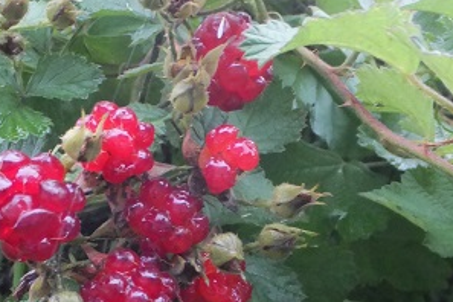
What's the 3D distance the cluster of red raspberries seen at (138, 212) to the red raspberry seen at (28, 205)?
Answer:
18 mm.
How far is the cluster of red raspberries seen at (138, 212) from where the picture was taken?
A: 161 mm
B: 40 mm
C: 80 mm
Answer:
A
